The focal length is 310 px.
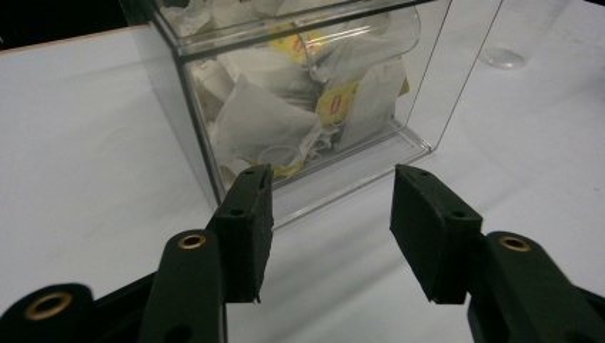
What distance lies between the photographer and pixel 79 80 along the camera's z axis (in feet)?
0.915

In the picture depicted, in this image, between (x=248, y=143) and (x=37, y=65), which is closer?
(x=248, y=143)

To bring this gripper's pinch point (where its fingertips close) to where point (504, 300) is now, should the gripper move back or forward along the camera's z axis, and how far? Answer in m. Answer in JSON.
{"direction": "back", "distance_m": 0.058}

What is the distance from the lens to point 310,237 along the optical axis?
0.576 feet

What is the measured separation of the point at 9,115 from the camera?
24.4cm

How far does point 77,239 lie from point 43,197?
45 millimetres

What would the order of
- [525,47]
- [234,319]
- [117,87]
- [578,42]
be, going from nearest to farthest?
[234,319]
[117,87]
[525,47]
[578,42]

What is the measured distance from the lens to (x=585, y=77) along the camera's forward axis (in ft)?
0.978

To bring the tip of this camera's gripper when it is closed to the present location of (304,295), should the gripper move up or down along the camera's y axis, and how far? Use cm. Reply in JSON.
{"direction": "down", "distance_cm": 5.4}

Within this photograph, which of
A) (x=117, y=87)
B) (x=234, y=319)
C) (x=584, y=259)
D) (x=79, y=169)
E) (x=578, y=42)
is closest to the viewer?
(x=234, y=319)

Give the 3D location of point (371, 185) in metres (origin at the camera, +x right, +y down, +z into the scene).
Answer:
(0.045, 0.009, 0.202)

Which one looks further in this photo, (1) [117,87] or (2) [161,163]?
(1) [117,87]

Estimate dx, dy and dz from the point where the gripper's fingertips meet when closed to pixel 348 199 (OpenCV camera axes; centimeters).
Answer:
(1.9, 1.0, 8.1)

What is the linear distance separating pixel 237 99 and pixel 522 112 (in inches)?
9.64

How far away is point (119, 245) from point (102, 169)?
0.065 metres

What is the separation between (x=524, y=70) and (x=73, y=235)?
39.8 cm

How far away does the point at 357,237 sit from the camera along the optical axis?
17.6 cm

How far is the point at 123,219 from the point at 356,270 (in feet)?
0.448

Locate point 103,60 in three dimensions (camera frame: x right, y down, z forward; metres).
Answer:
(-0.198, -0.110, 0.305)

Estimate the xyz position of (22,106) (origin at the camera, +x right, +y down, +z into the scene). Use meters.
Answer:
(-0.230, -0.053, 0.251)

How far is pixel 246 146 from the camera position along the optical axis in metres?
0.158

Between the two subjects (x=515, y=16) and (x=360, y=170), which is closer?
(x=360, y=170)

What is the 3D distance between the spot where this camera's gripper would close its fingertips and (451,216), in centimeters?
4.9

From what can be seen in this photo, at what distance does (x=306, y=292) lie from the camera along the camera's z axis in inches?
6.10

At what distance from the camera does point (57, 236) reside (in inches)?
6.78

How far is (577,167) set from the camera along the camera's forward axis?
0.215 m

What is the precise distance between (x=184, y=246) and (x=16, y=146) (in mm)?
237
